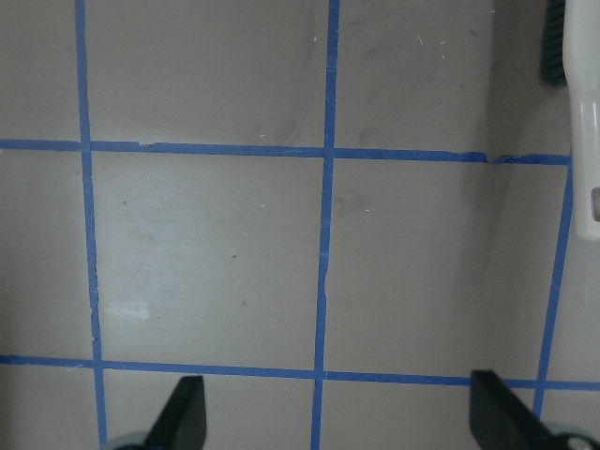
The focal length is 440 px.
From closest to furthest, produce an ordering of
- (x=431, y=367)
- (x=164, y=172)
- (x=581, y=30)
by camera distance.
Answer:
(x=581, y=30), (x=164, y=172), (x=431, y=367)

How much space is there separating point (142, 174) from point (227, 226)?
3.92 inches

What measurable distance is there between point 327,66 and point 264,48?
0.062 metres

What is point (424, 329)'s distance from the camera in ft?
1.515

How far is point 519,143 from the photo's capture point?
42.0 cm

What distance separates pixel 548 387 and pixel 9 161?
24.29 inches

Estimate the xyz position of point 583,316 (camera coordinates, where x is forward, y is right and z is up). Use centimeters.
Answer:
(45.2, 29.4, -9.4)

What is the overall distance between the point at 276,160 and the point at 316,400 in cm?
26.7

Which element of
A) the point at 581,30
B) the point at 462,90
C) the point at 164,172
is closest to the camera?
the point at 581,30

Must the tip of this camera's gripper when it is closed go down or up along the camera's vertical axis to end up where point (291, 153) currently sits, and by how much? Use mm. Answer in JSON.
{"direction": "up", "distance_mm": 130}

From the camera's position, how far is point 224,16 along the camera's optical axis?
40.9cm

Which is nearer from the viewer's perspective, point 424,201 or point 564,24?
point 564,24

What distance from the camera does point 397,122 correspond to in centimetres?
42.1

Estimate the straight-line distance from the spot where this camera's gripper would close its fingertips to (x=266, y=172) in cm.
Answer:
30.1

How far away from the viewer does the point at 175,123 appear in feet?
1.411

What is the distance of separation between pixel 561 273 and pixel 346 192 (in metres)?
0.235

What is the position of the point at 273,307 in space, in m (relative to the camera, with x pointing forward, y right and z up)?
(0.464, -0.030, -0.086)

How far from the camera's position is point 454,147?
0.424 metres

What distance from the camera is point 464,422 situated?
0.482 metres

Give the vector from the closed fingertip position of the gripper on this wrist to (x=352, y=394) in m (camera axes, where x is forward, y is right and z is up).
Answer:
(0.320, 0.045, -0.127)

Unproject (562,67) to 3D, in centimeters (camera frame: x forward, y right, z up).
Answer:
(40.0, 24.1, 14.7)

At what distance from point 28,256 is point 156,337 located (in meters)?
0.161

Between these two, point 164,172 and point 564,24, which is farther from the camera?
point 164,172

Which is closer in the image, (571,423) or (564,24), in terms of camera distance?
(564,24)

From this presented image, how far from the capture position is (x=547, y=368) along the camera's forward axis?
46.5cm

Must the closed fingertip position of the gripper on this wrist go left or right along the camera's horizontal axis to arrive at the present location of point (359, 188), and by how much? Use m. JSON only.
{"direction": "right", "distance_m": 0.046}

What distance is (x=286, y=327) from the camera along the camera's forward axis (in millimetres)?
468
